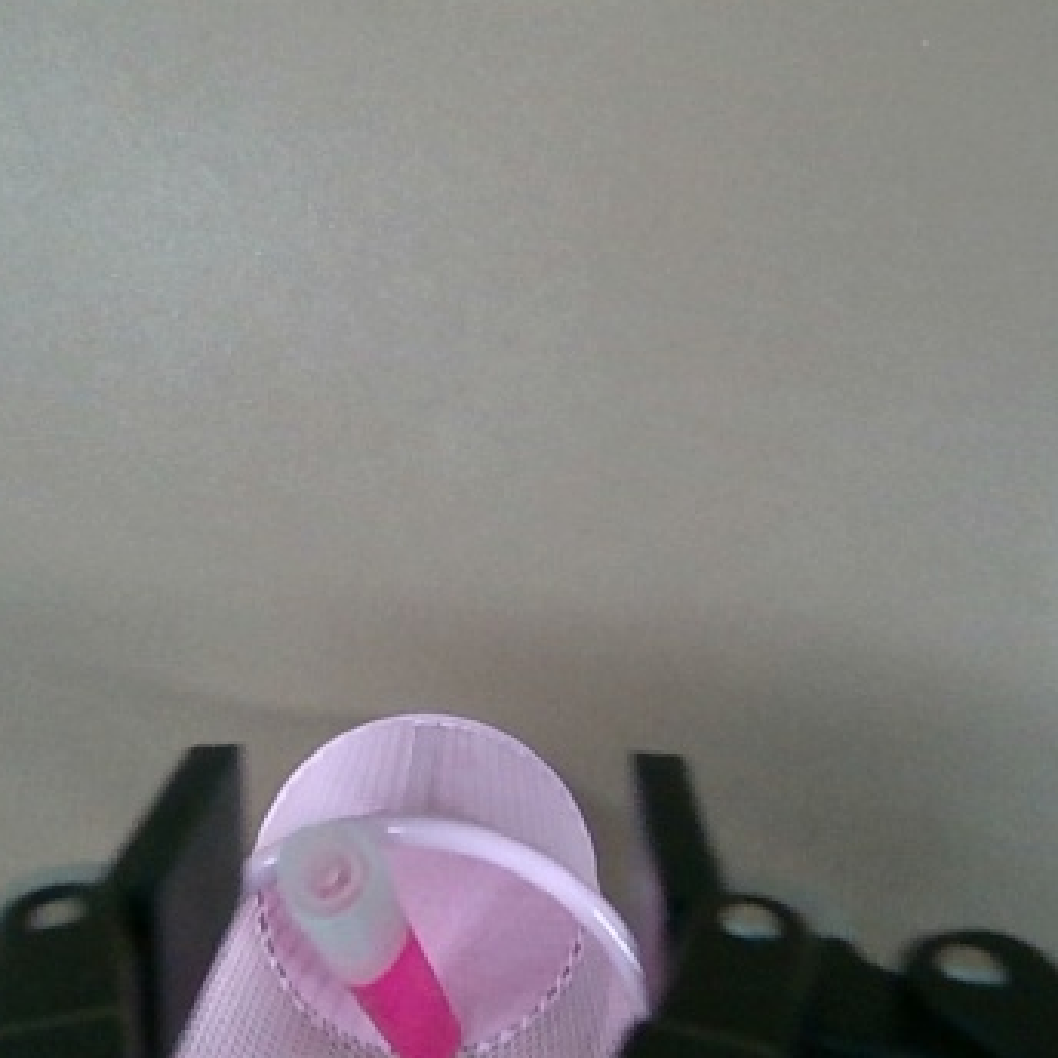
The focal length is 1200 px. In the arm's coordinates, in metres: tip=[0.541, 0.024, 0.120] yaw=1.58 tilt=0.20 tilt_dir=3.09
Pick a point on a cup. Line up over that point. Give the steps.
Cup: pixel (515, 847)
Spot straight below the gripper: (441, 820)
Error right in the image: about 0.011 m
Error up in the image: about -0.003 m
Image right, in the arm's axes = (cos(yaw), sin(yaw)) = (cos(1.58), sin(1.58)) = (-0.009, 1.000)
Image up, in the arm's axes = (-sin(yaw), cos(yaw)) = (-1.000, -0.009)
Move = error right * image right + error up * image up = 0.011 * (-0.009, 1.000) + (-0.003) * (-1.000, -0.009) = (0.003, 0.011) m
Target = tip + move = (0.541, 0.024) + (0.003, 0.011) = (0.544, 0.035) m
Length of the move = sqrt(0.003^2 + 0.011^2) = 0.011 m
Already lined up (within 0.02 m)? 0.011 < 0.02, so yes
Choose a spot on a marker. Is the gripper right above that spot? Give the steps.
Marker: pixel (392, 985)
Spot straight below the gripper: (441, 820)
Error right in the image: about -0.010 m
Error up in the image: about -0.032 m
Image right, in the arm's axes = (cos(yaw), sin(yaw)) = (cos(1.58), sin(1.58)) = (-0.009, 1.000)
Image up, in the arm's axes = (-sin(yaw), cos(yaw)) = (-1.000, -0.009)
Move = error right * image right + error up * image up = -0.010 * (-0.009, 1.000) + (-0.032) * (-1.000, -0.009) = (0.032, -0.010) m
Target = tip + move = (0.541, 0.024) + (0.032, -0.010) = (0.573, 0.014) m
Length of the move = sqrt(0.032^2 + (-0.010)^2) = 0.034 m
Lined up (within 0.02 m)? 0.034 >= 0.02, so no
